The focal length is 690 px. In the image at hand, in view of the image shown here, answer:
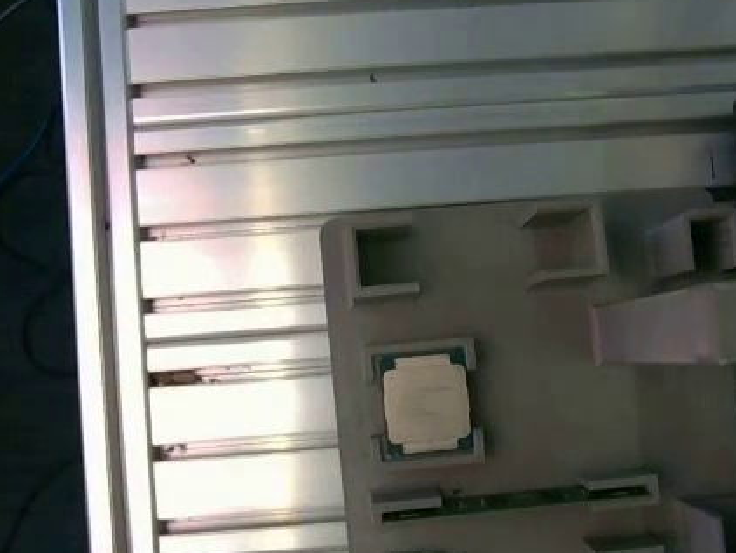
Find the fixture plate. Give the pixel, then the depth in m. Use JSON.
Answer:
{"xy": [524, 414], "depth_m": 0.363}

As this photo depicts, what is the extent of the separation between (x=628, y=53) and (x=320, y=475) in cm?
29.0

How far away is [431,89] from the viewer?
39.0cm

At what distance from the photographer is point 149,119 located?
386 mm

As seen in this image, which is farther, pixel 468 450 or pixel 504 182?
pixel 504 182

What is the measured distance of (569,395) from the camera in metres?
0.365

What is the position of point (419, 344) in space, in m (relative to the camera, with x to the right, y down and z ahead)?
(0.027, 0.035, 0.356)

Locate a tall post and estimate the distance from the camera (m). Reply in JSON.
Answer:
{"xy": [688, 321], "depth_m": 0.251}

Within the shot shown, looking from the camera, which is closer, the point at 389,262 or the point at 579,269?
the point at 579,269

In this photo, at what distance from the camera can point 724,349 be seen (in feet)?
0.756

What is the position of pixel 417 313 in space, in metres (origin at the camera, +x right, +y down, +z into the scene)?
(0.027, 0.020, 0.368)

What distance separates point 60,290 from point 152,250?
90.2 cm

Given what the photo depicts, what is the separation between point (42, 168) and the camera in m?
1.206

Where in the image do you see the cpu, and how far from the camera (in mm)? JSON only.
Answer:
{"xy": [431, 407], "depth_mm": 349}

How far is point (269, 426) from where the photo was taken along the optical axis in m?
0.369

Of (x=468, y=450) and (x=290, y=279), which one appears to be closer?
(x=468, y=450)

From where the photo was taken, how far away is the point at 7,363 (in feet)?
3.826

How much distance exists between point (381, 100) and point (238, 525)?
245 mm

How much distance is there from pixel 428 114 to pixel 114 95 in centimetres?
17.3

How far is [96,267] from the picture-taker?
375 mm
